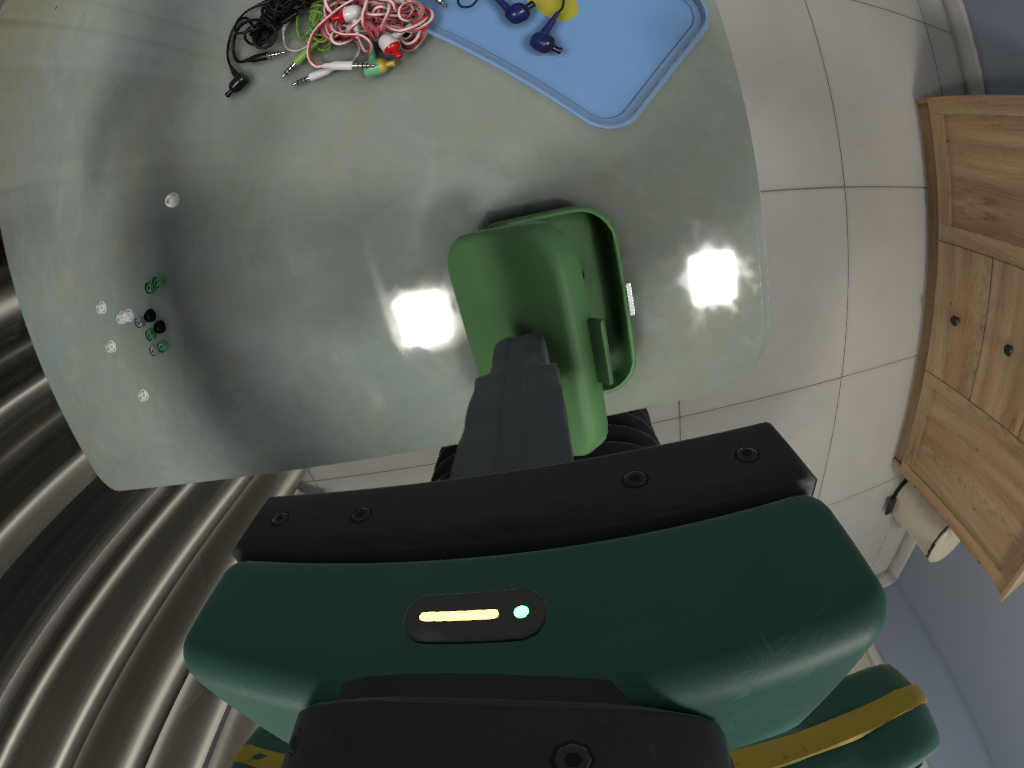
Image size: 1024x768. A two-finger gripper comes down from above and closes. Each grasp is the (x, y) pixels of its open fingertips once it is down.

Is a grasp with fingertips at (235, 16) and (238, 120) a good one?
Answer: Yes

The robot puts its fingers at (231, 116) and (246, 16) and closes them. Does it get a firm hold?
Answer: Yes

